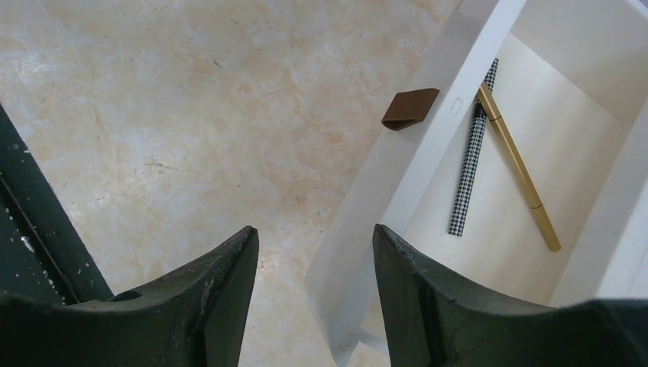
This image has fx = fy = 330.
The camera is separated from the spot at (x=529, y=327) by 4.4 cm.
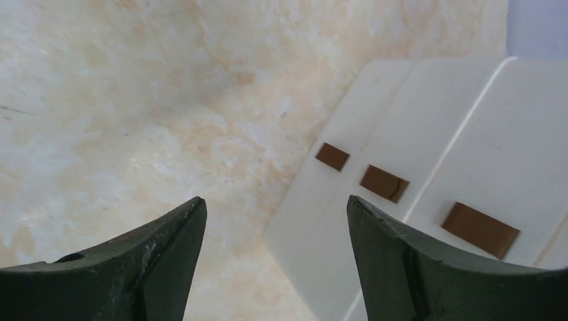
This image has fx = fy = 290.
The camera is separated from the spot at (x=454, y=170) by 20.5 cm.
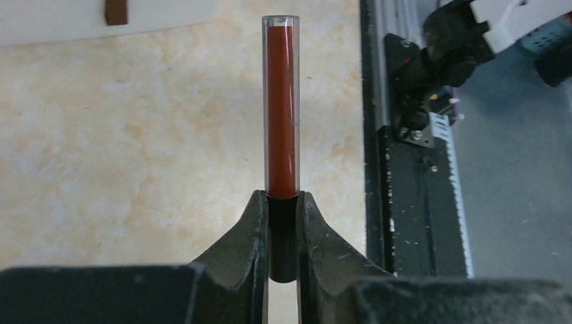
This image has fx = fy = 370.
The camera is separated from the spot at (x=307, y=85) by 49.1 cm.
